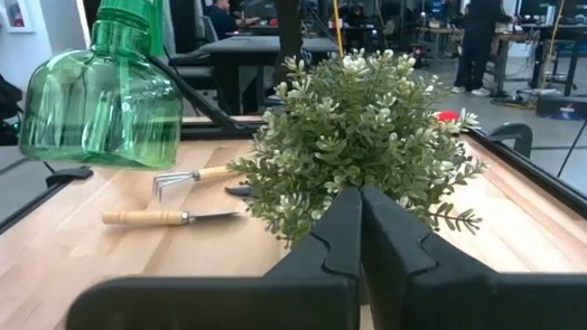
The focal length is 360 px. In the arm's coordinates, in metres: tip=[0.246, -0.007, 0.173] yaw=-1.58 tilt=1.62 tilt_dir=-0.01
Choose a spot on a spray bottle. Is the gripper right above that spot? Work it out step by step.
Spray bottle: pixel (102, 109)
Where the gripper would land: below the image
Gap right in the image ~ -0.139 m
Gap up in the image ~ 0.105 m
Image right, in the arm's axes = (cos(yaw), sin(yaw)) = (cos(-1.58), sin(-1.58)) = (-0.009, -1.000)
Image up, in the arm's axes = (-sin(yaw), cos(yaw)) = (1.000, -0.009)
Move = gap right * image right + gap up * image up = -0.139 * (-0.009, -1.000) + 0.105 * (1.000, -0.009) = (0.106, 0.138) m
Goal = tip + move = (0.246, -0.007) + (0.106, 0.138) = (0.352, 0.131) m
Distance to move = sqrt(0.106**2 + 0.138**2) = 0.174 m
Lined up (within 0.02 m)? 0.174 >= 0.02, so no
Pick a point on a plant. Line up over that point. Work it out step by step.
Plant: pixel (359, 135)
Where the gripper would land: below the image
Gap right in the image ~ 0.012 m
Gap up in the image ~ 0.137 m
Image right, in the arm's axes = (cos(yaw), sin(yaw)) = (cos(-1.58), sin(-1.58)) = (-0.009, -1.000)
Image up, in the arm's axes = (-sin(yaw), cos(yaw)) = (1.000, -0.009)
Move = gap right * image right + gap up * image up = 0.012 * (-0.009, -1.000) + 0.137 * (1.000, -0.009) = (0.137, -0.013) m
Goal = tip + move = (0.246, -0.007) + (0.137, -0.013) = (0.383, -0.020) m
Distance to move = sqrt(0.137**2 + (-0.013)**2) = 0.138 m
Lined up already (within 0.02 m)? 0.138 >= 0.02, so no
